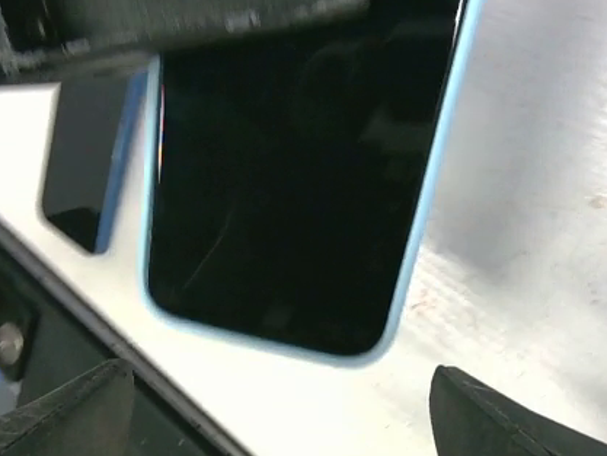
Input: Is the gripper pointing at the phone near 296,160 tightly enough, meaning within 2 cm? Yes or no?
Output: no
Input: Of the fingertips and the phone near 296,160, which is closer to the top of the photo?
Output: the phone near 296,160
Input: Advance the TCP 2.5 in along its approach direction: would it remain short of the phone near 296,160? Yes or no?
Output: no
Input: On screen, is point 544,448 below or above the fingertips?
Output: below
